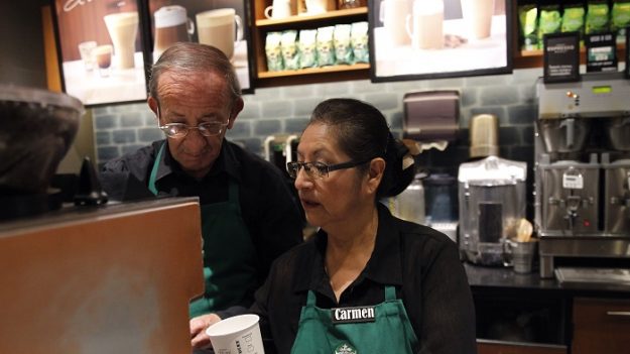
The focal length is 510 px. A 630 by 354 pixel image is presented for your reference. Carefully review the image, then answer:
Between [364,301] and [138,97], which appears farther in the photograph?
[138,97]

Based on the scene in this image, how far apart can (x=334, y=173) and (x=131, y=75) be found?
246 cm

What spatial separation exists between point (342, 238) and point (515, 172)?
1.66 m

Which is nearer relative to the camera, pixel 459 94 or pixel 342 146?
pixel 342 146

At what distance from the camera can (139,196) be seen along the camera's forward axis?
758 millimetres

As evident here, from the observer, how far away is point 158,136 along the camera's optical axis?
409 centimetres

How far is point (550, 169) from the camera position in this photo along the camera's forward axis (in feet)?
8.45

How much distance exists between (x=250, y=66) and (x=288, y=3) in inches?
18.1

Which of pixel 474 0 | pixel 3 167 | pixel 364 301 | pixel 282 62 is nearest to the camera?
pixel 3 167

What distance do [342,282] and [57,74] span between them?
131 inches

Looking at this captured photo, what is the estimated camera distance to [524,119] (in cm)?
322

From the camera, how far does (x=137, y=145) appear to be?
418 cm

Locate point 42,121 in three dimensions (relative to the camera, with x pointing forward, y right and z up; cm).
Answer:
(56, -30, 6)

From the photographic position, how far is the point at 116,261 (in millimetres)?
635

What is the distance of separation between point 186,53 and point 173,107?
16 centimetres

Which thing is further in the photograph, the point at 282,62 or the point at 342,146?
the point at 282,62

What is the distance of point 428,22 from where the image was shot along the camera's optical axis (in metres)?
2.84

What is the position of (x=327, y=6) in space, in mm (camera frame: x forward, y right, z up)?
(3088, 74, 1038)

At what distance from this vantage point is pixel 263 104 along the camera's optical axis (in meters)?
3.80

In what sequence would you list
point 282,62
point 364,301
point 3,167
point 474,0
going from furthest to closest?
point 282,62 → point 474,0 → point 364,301 → point 3,167

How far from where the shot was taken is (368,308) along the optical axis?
1381mm

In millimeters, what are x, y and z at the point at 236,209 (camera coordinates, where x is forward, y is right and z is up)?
(1606, -249, -102)

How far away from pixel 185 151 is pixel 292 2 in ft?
6.49
